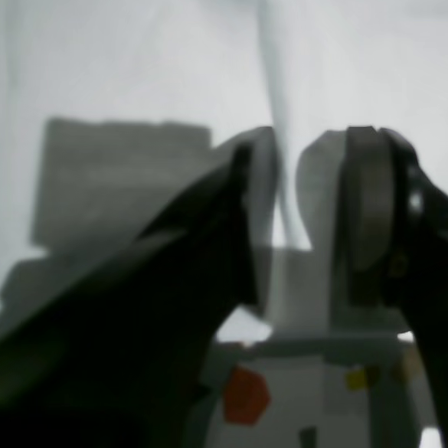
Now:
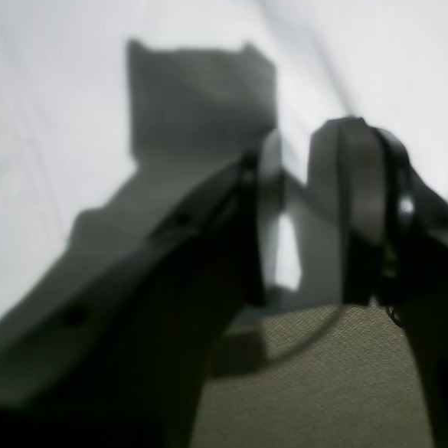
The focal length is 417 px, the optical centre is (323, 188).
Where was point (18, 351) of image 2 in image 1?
on the gripper
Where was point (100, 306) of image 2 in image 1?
on the gripper
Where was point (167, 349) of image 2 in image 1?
on the gripper
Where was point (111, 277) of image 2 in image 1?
on the gripper
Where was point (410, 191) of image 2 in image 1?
on the gripper
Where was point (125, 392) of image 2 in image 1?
on the gripper
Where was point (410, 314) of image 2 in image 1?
on the gripper
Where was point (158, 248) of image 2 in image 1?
on the gripper
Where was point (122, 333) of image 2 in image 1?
on the gripper
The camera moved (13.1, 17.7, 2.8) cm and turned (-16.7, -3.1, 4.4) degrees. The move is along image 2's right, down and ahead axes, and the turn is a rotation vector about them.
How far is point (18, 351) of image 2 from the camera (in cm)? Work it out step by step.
In image 1: it moves with the camera, so can't triangulate
Estimated depth: about 5.3 cm
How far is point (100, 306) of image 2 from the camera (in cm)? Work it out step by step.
In image 1: it moves with the camera, so can't triangulate
Estimated depth: about 6.1 cm
